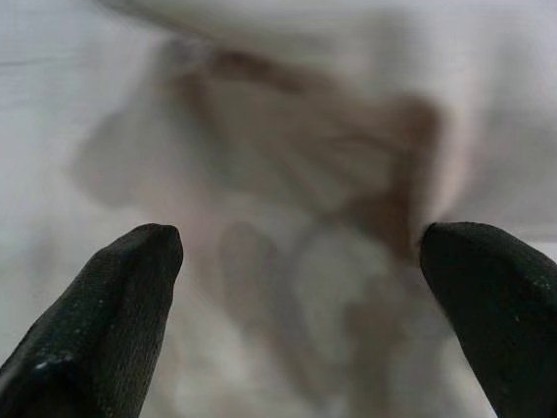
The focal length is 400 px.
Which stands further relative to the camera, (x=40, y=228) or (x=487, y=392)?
(x=40, y=228)

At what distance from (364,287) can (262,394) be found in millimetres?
44

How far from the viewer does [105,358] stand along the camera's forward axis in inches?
2.38

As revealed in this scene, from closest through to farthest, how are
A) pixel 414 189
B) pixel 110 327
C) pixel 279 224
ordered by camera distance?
pixel 110 327 → pixel 414 189 → pixel 279 224

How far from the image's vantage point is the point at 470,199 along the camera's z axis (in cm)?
9.9

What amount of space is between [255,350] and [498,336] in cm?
7.1

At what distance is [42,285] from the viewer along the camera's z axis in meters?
0.130

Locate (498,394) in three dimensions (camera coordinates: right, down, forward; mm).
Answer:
(40, 34, 72)

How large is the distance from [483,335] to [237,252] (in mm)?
76

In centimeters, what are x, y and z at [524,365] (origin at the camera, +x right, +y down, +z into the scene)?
(4.1, 2.6, 6.6)

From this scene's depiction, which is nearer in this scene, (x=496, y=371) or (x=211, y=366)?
(x=496, y=371)

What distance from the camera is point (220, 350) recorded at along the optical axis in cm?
12.2

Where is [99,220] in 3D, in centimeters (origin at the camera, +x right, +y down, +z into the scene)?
(-6.1, 0.4, 13.6)

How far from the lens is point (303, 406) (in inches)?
4.60

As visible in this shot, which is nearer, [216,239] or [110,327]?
[110,327]

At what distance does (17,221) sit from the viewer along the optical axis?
0.137 meters

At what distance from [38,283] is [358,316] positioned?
0.104m

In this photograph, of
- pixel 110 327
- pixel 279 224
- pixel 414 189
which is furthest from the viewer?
pixel 279 224

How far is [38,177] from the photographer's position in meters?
0.142

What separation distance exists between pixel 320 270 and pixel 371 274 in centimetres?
1.5

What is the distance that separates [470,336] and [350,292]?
4.3cm

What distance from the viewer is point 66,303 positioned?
6.5cm

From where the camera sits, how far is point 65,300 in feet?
0.215
